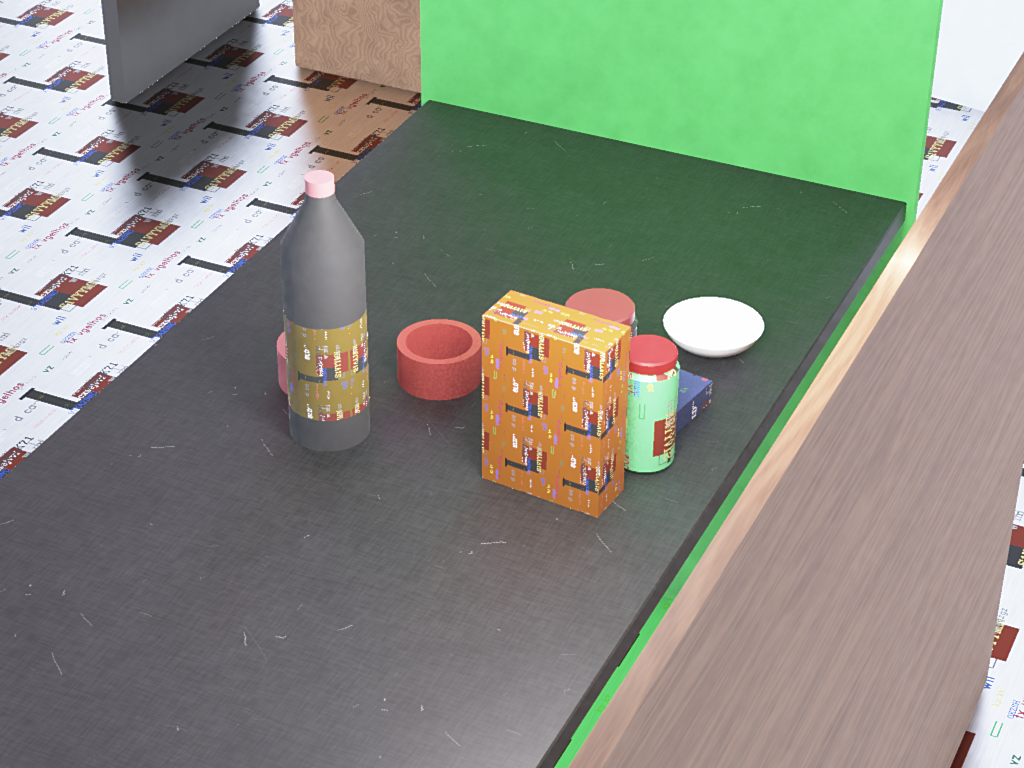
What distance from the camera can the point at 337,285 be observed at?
7.458 ft

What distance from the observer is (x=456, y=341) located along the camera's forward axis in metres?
2.521

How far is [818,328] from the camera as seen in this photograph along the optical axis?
260.4 cm

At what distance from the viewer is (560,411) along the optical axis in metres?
2.242

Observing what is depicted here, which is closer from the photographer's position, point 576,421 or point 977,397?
point 576,421

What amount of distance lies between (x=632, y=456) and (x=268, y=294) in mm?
559

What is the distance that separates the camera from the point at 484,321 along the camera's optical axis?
223.6 cm

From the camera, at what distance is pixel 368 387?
2386mm

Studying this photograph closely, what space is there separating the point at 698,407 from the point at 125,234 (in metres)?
2.126

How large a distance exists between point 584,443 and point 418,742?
0.394 metres

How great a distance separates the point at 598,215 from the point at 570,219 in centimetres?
3.8

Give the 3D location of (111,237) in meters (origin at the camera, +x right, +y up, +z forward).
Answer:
(-0.782, 0.286, 4.303)

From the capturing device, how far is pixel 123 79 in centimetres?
475.9

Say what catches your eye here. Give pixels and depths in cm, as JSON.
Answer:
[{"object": "box", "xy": [554, 402], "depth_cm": 224.0}, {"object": "bottle", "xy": [325, 322], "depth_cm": 229.4}]

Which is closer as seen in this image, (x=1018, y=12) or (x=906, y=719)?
(x=906, y=719)

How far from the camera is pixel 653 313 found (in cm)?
262.9

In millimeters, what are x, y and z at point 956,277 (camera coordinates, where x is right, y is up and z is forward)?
(442, 106, 2190)

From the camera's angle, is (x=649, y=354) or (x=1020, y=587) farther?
(x=1020, y=587)
